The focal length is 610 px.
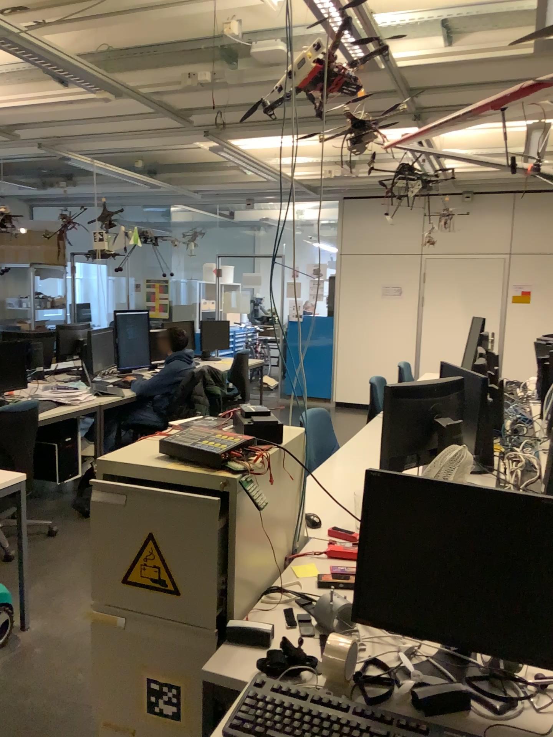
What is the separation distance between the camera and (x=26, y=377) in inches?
181

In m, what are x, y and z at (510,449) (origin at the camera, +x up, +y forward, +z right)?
(-0.54, 3.75, 1.44)

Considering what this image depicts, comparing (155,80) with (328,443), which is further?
(155,80)

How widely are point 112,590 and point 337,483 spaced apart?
4.00ft

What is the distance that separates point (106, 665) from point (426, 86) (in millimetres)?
3450

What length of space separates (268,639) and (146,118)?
4.05m

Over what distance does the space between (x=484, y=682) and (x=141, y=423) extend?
3.51 metres

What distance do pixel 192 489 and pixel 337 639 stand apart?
49 cm

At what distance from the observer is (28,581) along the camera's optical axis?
3189 mm

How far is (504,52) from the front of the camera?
3.36 meters

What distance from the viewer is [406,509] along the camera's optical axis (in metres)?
1.36

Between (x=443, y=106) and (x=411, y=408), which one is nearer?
(x=411, y=408)

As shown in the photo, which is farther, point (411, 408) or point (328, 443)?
point (328, 443)

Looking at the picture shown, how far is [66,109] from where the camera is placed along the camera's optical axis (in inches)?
176

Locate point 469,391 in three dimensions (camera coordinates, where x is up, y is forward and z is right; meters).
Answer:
(-0.13, 2.52, 0.80)

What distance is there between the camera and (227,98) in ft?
13.2

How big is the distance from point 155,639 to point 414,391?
52.8 inches

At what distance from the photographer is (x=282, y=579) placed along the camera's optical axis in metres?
1.79

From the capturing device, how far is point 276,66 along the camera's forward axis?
372cm

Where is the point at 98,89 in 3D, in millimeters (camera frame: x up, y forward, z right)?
(1655, 3732, -1083)

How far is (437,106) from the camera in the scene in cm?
372

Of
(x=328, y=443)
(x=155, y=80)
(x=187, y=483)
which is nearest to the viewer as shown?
(x=187, y=483)

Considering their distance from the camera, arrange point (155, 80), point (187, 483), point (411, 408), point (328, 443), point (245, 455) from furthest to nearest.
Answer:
1. point (155, 80)
2. point (328, 443)
3. point (411, 408)
4. point (245, 455)
5. point (187, 483)
